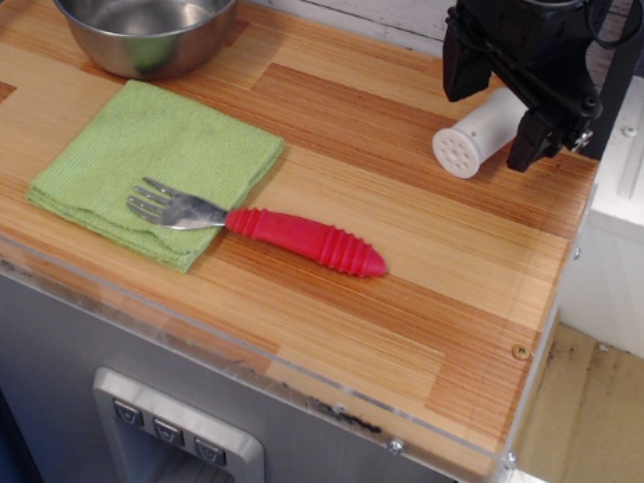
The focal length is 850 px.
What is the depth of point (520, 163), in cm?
43.1
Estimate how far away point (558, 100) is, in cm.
40.0
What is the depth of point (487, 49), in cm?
43.1
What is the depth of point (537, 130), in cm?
40.3
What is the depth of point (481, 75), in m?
0.47
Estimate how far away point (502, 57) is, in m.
0.41
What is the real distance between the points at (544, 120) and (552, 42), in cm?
3.7
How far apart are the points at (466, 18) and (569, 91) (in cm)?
7.2
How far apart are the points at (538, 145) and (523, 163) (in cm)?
2.2
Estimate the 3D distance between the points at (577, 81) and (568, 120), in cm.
2.0
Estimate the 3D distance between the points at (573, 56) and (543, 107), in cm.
2.8
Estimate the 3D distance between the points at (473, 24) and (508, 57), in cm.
3.8
